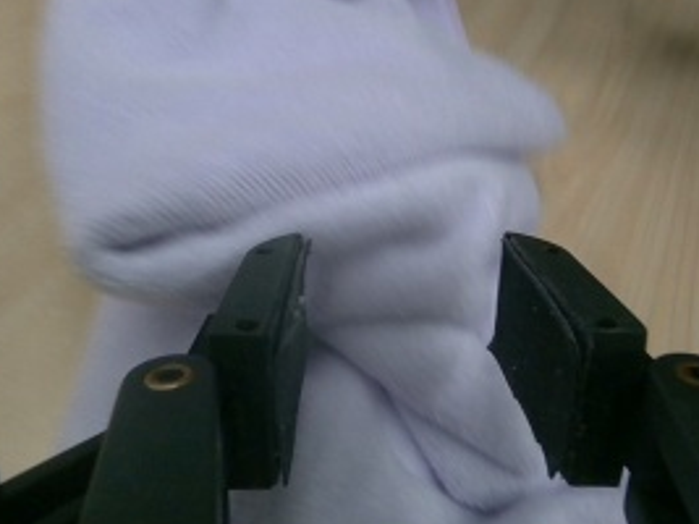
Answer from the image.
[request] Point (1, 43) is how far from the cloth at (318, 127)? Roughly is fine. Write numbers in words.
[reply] Fourteen centimetres.
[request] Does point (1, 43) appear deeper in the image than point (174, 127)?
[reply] Yes.
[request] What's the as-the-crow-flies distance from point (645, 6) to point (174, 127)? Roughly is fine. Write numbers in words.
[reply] Thirty-five centimetres.
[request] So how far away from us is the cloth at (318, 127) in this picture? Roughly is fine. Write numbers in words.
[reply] Fourteen centimetres.
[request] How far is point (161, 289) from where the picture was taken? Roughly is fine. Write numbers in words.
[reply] Twelve centimetres.
